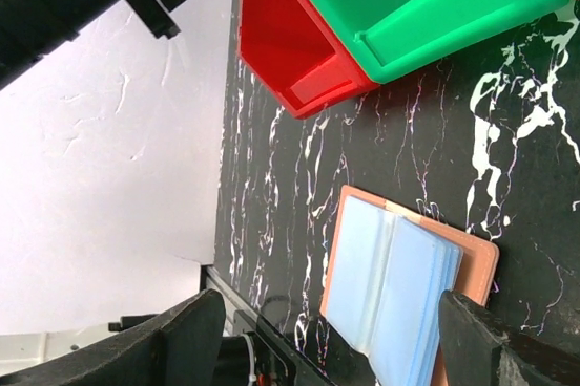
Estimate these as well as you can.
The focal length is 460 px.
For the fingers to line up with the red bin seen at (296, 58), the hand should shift 31 millimetres left.
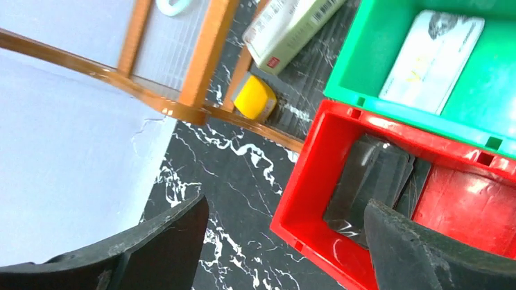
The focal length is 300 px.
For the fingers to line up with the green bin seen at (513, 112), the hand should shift 173 millimetres right.
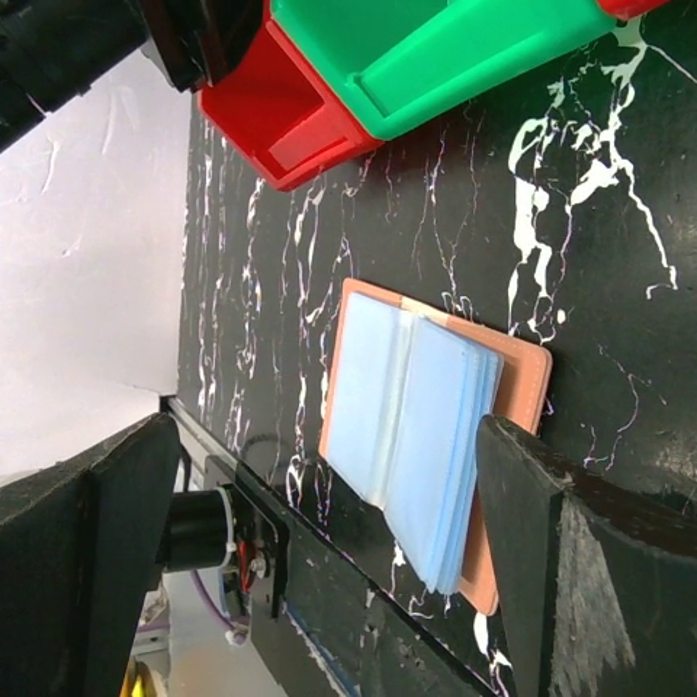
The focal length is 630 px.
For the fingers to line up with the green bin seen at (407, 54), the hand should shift 28 millimetres right.
